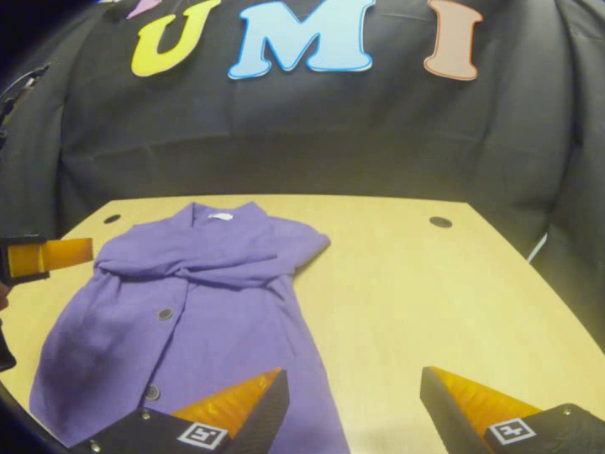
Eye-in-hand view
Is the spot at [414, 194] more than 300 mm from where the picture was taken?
yep
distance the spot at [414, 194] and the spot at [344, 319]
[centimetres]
Roughly 50 cm in a straight line.
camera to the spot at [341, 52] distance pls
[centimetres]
About 51 cm.
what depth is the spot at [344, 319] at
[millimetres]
311 mm, roughly.
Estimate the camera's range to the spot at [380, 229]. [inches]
Close to 21 in.
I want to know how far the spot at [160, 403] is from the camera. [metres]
I'd say 0.19 m.
